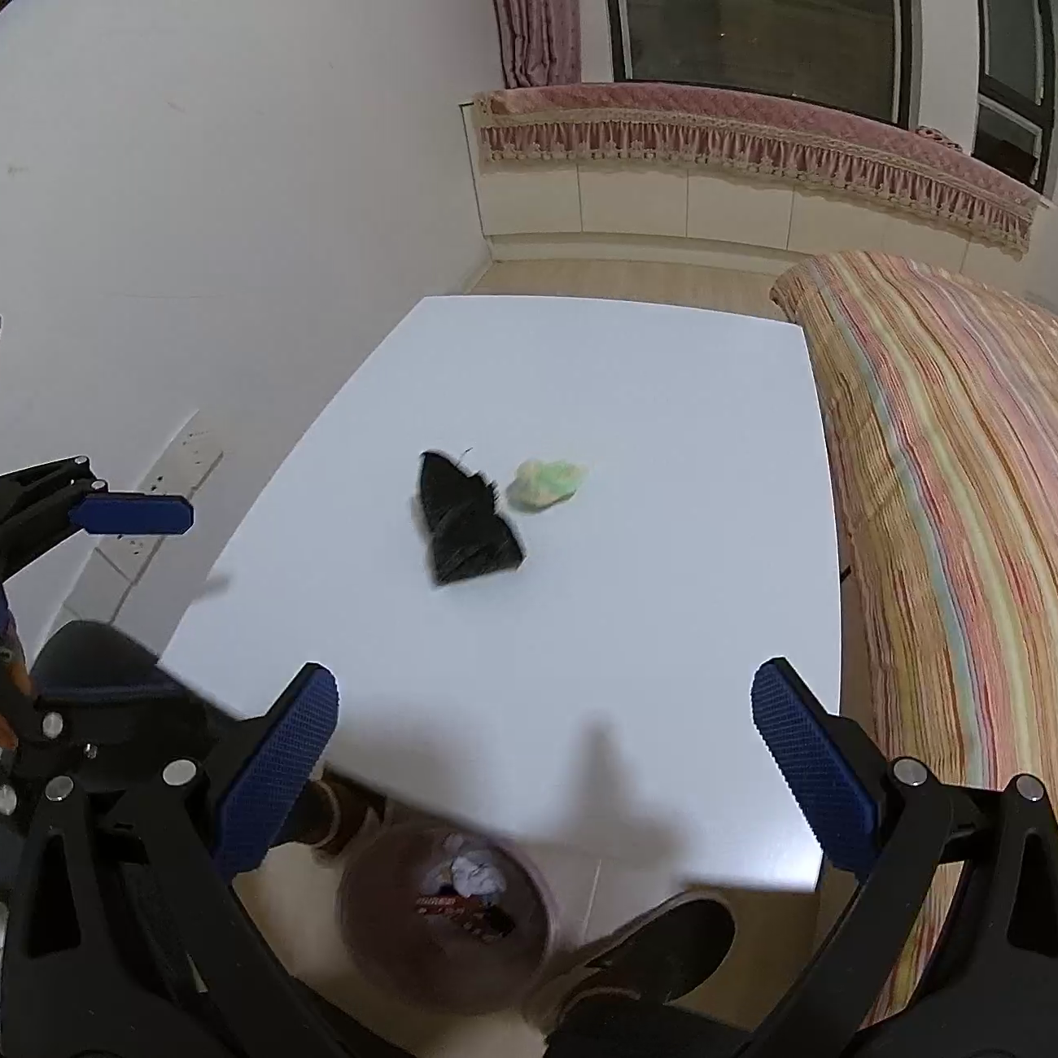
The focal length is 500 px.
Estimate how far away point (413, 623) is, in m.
0.228
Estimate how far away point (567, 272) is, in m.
1.488
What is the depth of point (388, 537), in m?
0.261
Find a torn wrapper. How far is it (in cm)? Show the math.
Location: (466, 520)
Opposite edges: (452, 458), (480, 576)
Apparent span = √((480 - 452)² + (576 - 458)²) = 121 px
Real span ≈ 5.9 cm
Depth = focal length · real span / apparent span = 500 · 5.9 / 121 = 24.4 cm
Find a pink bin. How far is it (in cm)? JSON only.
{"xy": [448, 912], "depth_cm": 47.9}
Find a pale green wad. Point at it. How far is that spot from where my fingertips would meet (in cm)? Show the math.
Where the fingertips would meet: pixel (543, 668), depth ≈ 12.9 cm
Pale green wad: pixel (545, 485), depth ≈ 25.0 cm
Forward = object depth - fingertip depth = 25.0 - 12.9 = 12.1 cm
Right of the fingertips ≈ 0.2 cm
Down from the fingertips ≈ -5.9 cm
Straight-line distance = √(forward² + right² + down²) = √(12.1² + 0.2² + (-5.9)²) = 13.5 cm
